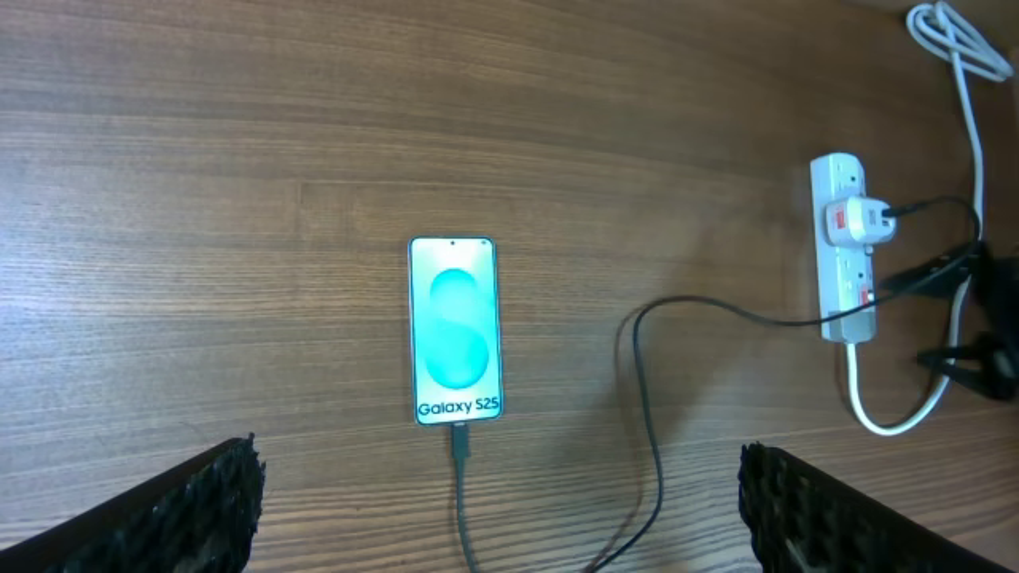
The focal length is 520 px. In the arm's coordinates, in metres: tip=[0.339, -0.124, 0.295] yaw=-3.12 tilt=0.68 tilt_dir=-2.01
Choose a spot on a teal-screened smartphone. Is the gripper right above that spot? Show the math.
Teal-screened smartphone: pixel (454, 288)
Where the gripper would land: (365, 387)
Offset right in the picture ≈ 0.064 m
Offset up in the picture ≈ 0.079 m
Picture right, in the arm's axes = (cos(yaw), sin(yaw)) = (cos(-3.12), sin(-3.12)) = (-1.000, -0.022)
Picture up, in the arm's axes = (-sin(yaw), cos(yaw)) = (0.022, -1.000)
Move = offset right × picture right + offset up × picture up = 0.064 × (-1.000, -0.022) + 0.079 × (0.022, -1.000) = (-0.062, -0.080) m
New position = tip + move = (0.339, -0.124) + (-0.062, -0.080) = (0.277, -0.204) m
Length of the move = √((-0.062)² + (-0.080)²) = 0.101 m
Lined up (within 0.02 m)? 0.101 ≥ 0.02, so no
